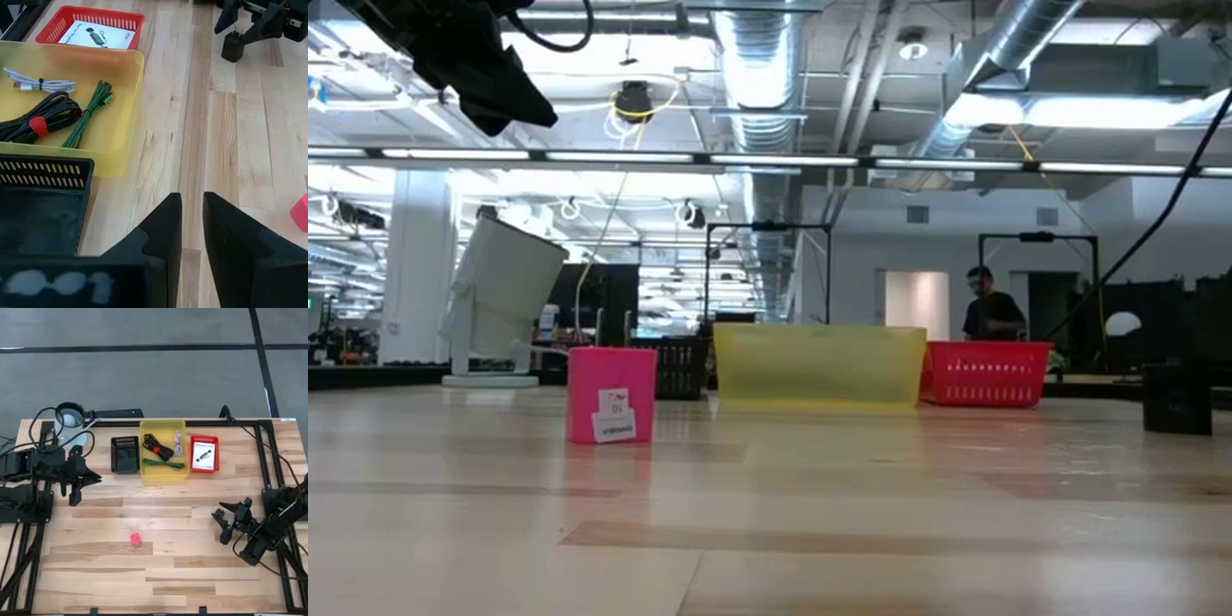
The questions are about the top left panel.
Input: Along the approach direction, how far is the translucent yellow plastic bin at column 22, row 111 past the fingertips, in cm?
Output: 31.4
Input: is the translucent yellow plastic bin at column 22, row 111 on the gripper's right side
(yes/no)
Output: no
